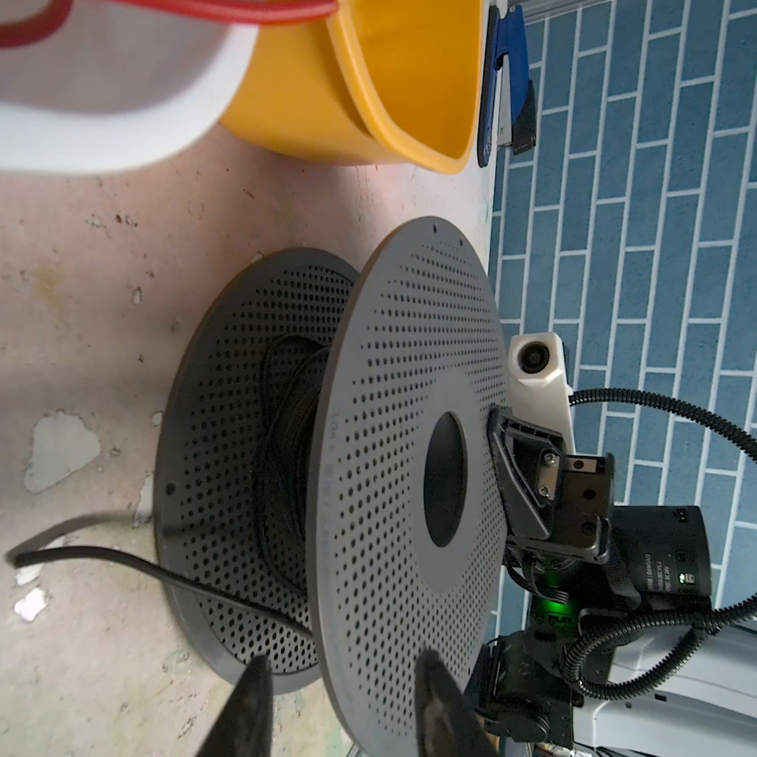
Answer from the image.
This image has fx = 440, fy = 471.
the yellow tub located at (361, 87) ahead of fingertips along the gripper's axis (centimetres): 7
horizontal and vertical end effector correction for the yellow tub located at (361, 87) (centimetres; count right and down as positive): 1, -11
